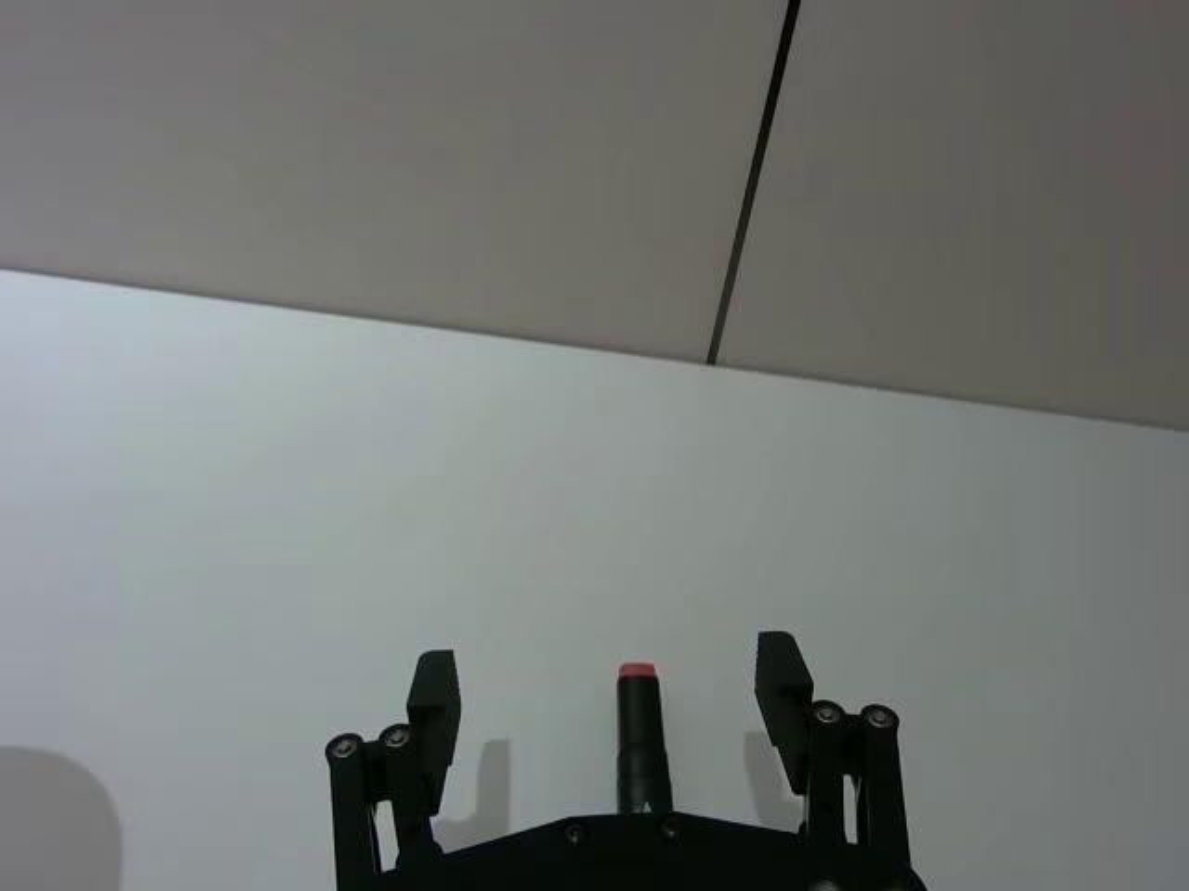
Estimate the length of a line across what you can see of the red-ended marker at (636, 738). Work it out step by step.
Real size ≈ 1.3 cm
Opposite edges: (617, 738), (664, 738)
Size in pixels = 664 − 617 = 47 px
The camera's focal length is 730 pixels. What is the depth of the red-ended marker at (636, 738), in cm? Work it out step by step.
Distance from the camera = focal length × real size ÷ size in pixels = 730 × 1.3 ÷ 47 = 20.2 cm
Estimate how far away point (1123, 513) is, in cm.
31.6
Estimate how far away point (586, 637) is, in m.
0.266
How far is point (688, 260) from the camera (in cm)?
31.9
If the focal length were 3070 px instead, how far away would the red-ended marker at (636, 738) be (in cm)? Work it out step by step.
Distance from the camera = focal length × real size ÷ size in pixels = 3070 × 1.3 ÷ 47 = 84.9 cm
